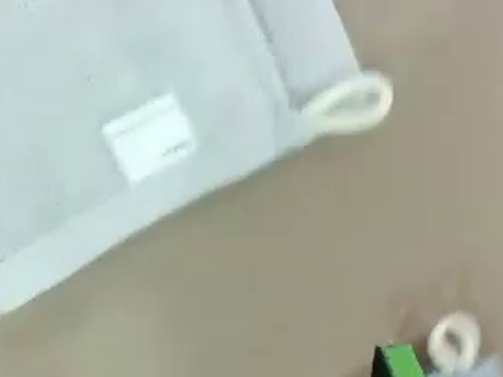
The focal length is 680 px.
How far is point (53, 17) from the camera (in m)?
0.249
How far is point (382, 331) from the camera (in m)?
0.313
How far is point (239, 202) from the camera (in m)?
0.283
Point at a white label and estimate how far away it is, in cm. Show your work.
Pixel: (148, 139)
Edge pixels: (114, 156), (188, 119)
Size in pixels = sqrt((188 - 114)^2 + (156 - 119)^2) = 83 px
Actual size: about 3.3 cm
Distance = focal length * actual size / size in pixels = 680 * 3.3 / 83 = 27.0 cm
